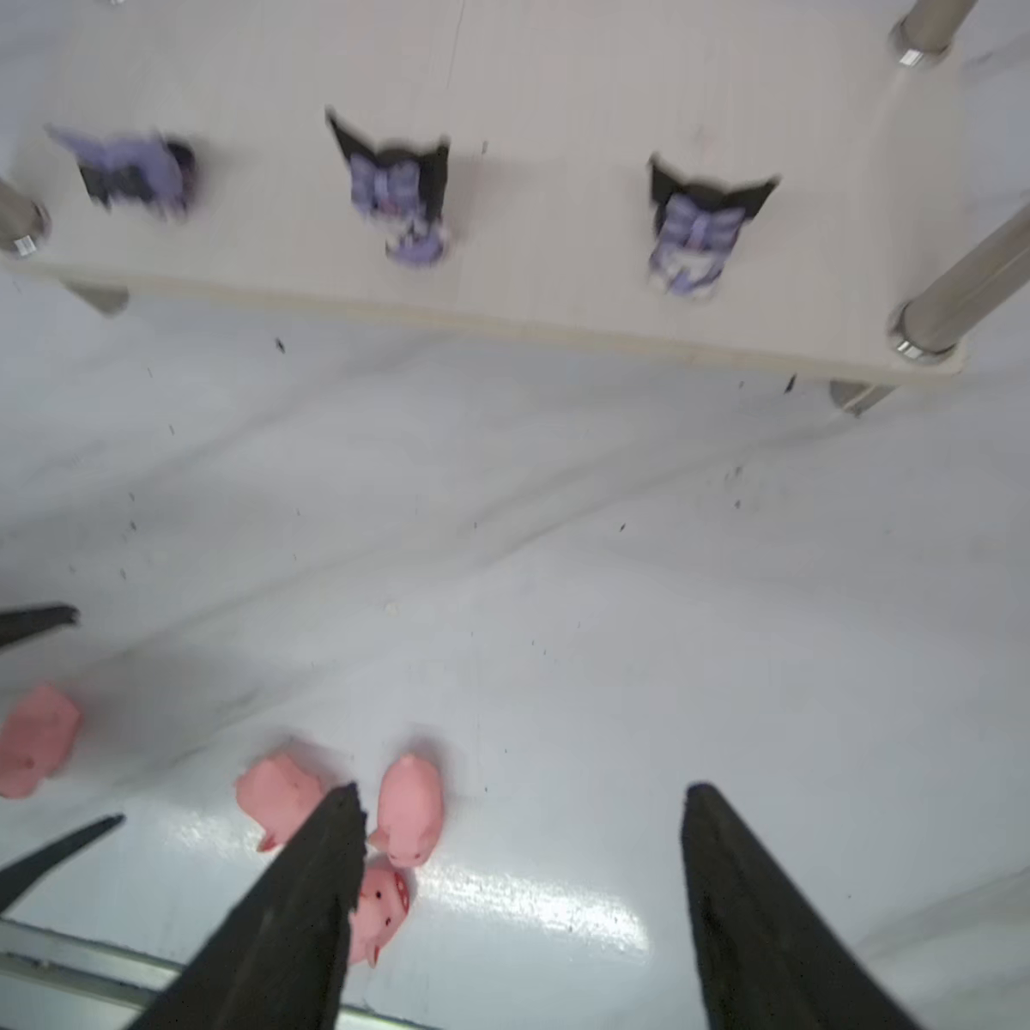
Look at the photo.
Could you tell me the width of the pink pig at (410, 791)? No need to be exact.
3 cm.
